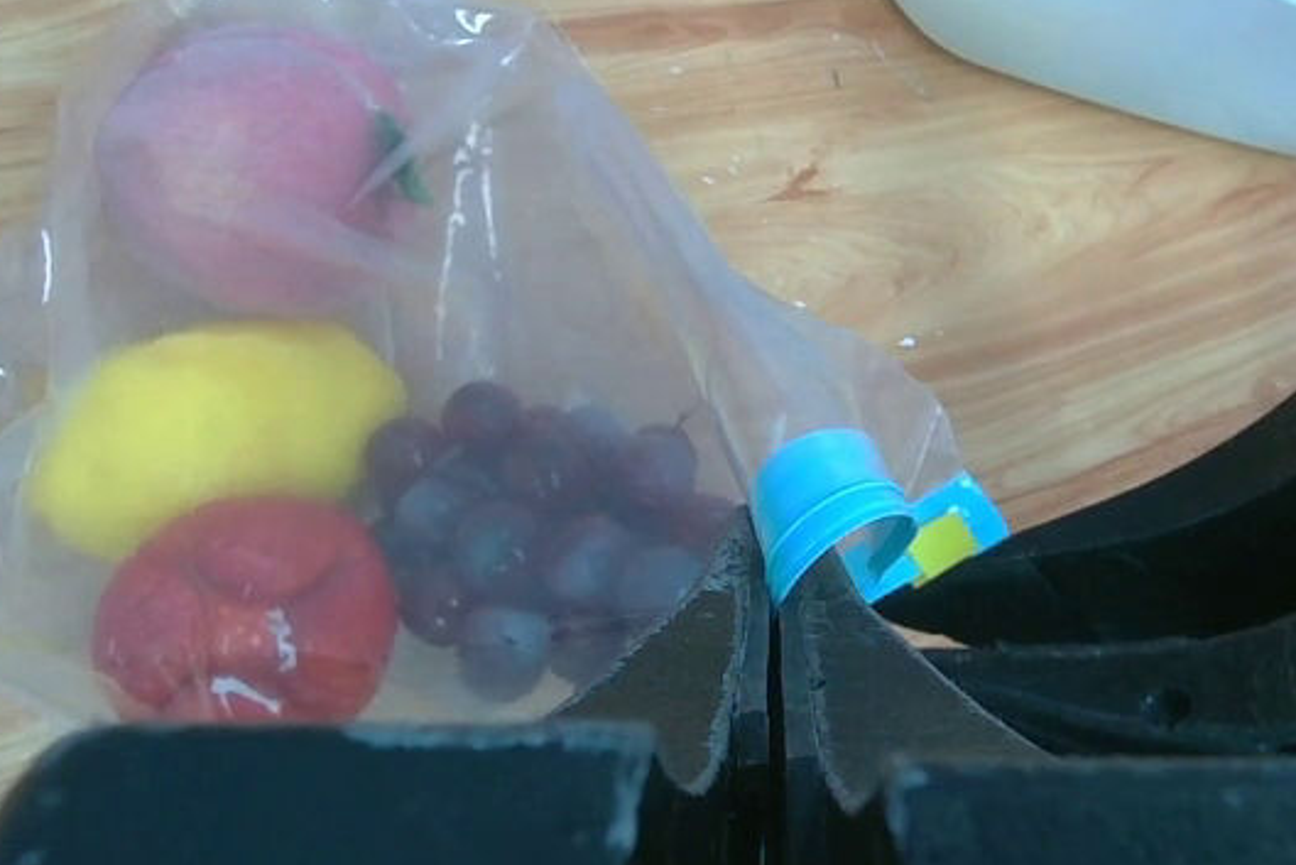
the lemon located at (x=229, y=410) depth (from camera)	24.0 cm
the lemon located at (x=229, y=410) size along longest axis	8.4 cm
